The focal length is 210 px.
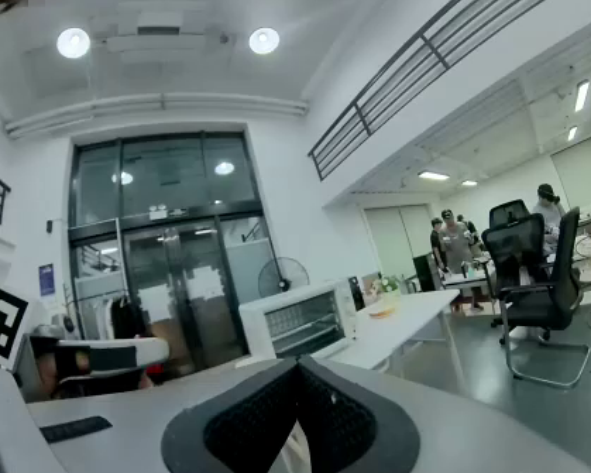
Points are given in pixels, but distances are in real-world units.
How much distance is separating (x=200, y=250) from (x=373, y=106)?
367.1 cm

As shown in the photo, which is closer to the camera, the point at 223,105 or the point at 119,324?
the point at 119,324

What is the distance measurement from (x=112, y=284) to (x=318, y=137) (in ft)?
15.63

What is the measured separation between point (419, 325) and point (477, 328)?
71.64 inches

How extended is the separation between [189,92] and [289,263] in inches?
147.49

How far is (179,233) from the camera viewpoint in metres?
3.36

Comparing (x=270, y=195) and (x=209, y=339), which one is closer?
(x=209, y=339)

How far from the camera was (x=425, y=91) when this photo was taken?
6.993 feet

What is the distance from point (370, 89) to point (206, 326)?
183.98 inches

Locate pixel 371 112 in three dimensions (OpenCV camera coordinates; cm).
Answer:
(120.7, -202.0, 311.9)

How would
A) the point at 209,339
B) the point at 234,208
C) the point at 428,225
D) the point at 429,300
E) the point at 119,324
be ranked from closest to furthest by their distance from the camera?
1. the point at 429,300
2. the point at 119,324
3. the point at 209,339
4. the point at 234,208
5. the point at 428,225

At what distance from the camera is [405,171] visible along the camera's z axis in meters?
4.13

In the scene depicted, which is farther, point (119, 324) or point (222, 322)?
point (222, 322)

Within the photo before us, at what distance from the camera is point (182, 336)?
115.49 inches

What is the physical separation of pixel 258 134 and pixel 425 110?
3.22 metres

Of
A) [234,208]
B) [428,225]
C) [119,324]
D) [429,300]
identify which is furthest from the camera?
[428,225]

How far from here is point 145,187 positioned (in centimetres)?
338.9

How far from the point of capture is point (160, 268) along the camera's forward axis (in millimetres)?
3083

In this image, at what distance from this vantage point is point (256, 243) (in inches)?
153.69

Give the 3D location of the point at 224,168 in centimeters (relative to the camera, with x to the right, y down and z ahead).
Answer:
(-142.4, -138.8, 417.5)

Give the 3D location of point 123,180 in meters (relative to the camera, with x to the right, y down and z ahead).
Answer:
(-3.086, -1.073, 3.237)

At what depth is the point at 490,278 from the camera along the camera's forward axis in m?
1.52

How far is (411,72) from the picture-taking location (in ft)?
7.71
